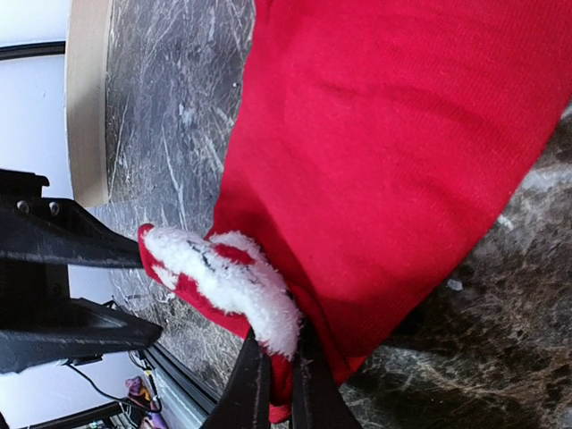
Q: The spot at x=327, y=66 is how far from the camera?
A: 6.3 cm.
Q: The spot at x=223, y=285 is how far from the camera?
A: 8.1 cm.
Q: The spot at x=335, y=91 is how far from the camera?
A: 6.3 cm.
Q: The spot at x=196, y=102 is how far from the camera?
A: 13.0 cm.
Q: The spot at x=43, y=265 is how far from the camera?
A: 12.5 cm.
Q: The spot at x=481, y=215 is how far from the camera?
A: 4.6 cm.
